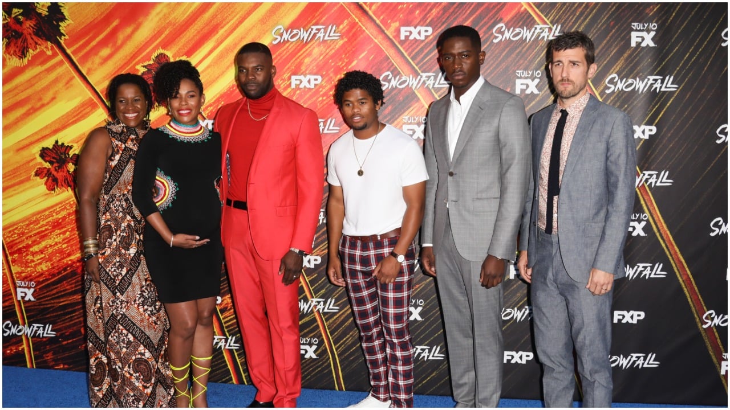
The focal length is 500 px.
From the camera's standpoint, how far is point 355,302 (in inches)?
112

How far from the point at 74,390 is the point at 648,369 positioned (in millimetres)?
3845

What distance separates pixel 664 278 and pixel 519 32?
6.02 ft

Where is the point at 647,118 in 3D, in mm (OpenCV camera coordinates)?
(1777, -544, 3162)

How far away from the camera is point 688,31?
309 cm

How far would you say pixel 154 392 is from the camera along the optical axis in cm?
283

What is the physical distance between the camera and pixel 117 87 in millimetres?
2773

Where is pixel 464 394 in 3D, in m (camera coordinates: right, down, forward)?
(0.55, 1.04, 2.76)

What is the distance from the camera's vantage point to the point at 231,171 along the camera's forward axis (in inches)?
111

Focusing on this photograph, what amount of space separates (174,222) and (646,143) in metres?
2.87

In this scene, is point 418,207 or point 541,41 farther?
point 541,41

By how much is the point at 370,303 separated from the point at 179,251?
1068mm

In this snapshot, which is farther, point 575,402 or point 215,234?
point 575,402

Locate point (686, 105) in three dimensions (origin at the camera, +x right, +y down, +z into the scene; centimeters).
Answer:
(200, -62, 312)

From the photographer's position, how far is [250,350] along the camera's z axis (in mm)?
2975

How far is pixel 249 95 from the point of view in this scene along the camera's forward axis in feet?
9.10

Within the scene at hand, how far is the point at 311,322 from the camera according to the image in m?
3.53

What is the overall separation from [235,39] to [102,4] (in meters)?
0.99

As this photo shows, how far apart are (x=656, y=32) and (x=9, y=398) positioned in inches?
187

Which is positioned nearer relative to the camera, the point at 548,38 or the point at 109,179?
the point at 109,179

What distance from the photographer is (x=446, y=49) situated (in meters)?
2.57
